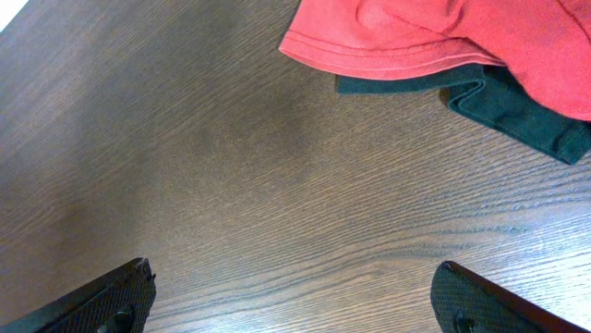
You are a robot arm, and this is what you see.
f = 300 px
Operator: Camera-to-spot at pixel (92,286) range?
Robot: 71 millimeters
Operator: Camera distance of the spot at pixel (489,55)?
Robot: 176 millimeters
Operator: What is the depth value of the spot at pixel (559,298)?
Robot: 182 millimeters
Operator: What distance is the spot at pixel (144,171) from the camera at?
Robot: 305 millimeters
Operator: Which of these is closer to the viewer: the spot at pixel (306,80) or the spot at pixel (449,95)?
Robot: the spot at pixel (449,95)
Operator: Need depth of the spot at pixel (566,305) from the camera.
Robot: 181 millimeters
